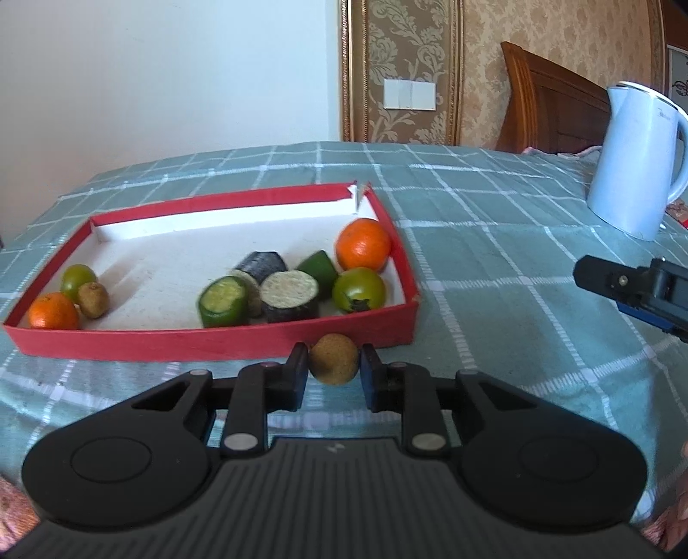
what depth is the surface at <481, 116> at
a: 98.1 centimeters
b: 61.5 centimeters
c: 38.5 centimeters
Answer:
a
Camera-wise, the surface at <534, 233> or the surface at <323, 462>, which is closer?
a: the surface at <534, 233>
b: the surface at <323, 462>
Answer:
b
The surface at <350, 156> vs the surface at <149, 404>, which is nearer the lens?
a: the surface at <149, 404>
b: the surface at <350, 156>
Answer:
a
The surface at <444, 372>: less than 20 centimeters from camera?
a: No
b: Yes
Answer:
b
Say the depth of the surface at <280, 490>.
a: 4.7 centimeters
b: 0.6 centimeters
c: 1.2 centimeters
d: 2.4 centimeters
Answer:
a
